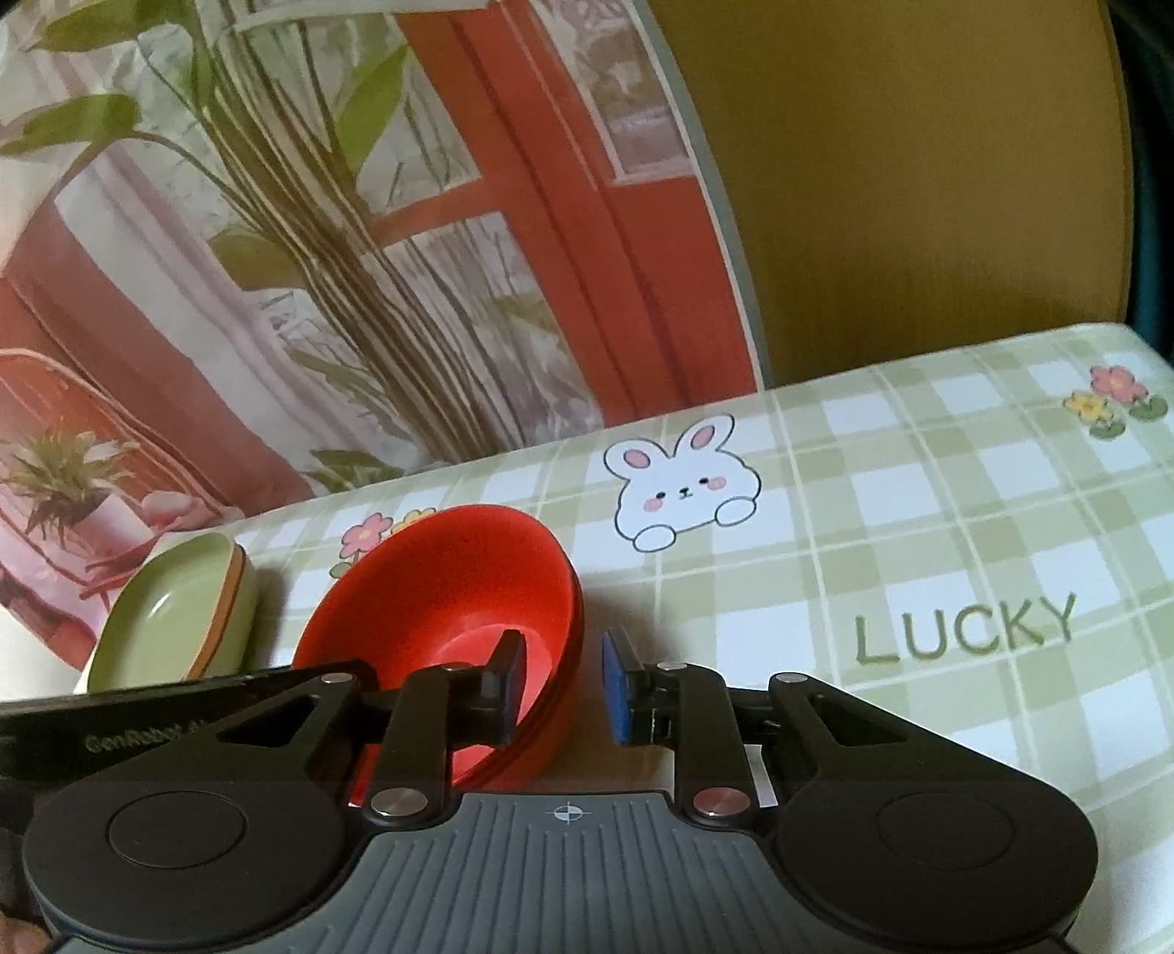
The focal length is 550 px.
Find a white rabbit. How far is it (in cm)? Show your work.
Pixel: (683, 485)
Opposite edges: (616, 503), (749, 467)
Size in the image = √((749 - 616)² + (503 - 467)²) = 138 px
True size ≈ 6.9 cm
Distance = focal length · true size / size in the image = 550 · 6.9 / 138 = 27.5 cm
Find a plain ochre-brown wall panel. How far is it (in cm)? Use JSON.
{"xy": [918, 184], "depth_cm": 24.5}
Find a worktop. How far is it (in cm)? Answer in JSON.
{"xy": [918, 514], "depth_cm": 19.4}
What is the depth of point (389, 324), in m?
0.340
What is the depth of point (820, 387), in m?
0.281
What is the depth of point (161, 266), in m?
0.294
